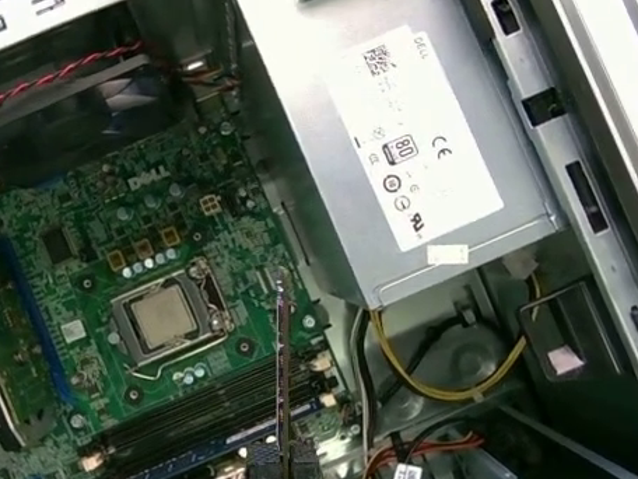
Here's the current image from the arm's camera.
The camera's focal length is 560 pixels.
If the CPU socket at (172, 317) were slid sideways to the farther side edge of the photo, which edge would it reach, right or left?
Right
Of the two sideways gaps around the CPU socket at (172, 317), is the gap to the left border the smaller one?
Yes
